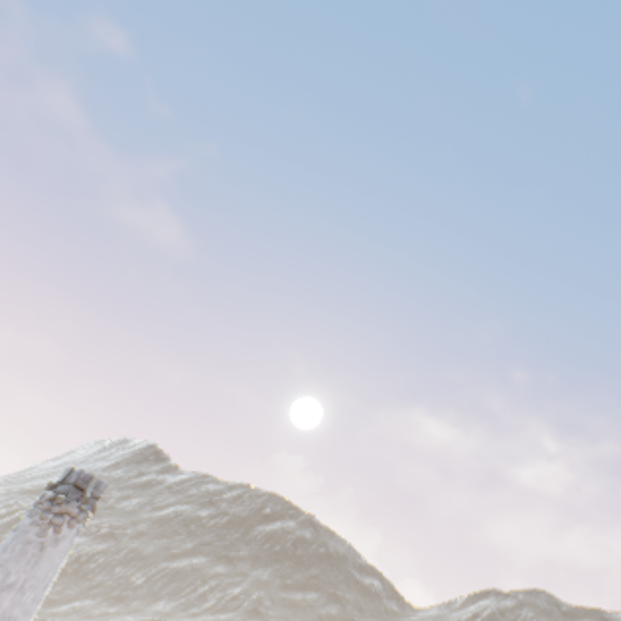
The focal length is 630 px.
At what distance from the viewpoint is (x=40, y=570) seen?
8910 mm

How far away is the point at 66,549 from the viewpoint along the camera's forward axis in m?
9.22

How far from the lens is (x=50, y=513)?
30.3ft

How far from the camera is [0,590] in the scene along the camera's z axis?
862 cm

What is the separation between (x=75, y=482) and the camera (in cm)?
956

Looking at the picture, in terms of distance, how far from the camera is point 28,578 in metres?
8.80
